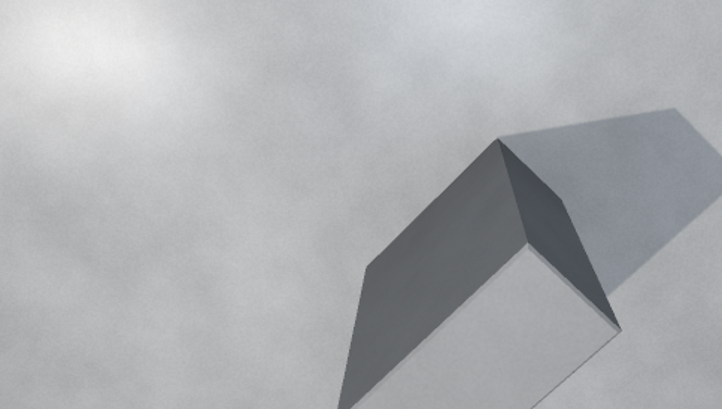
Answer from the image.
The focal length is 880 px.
Which one is closer to the lens, point (713, 396) or the box at (469, 323), in this image?
=> The box at (469, 323)
Distance of point (281, 161) from the lens, in centimeters?
=> 28.5 cm
Quick one: depth of point (343, 300), in centimeters?
=> 29.7 cm
What's the z-distance of point (466, 202) from the camera, in centimeters?
=> 24.9 cm
Find the distance between point (663, 69) and the camera. Measure in centimeters.
=> 26.6 cm
Checking: how far is point (692, 236) from my camera right now, in centimeters?
=> 28.1 cm
Distance of the box at (469, 323) relative to point (713, 396), in centimeters?
=> 15.1 cm
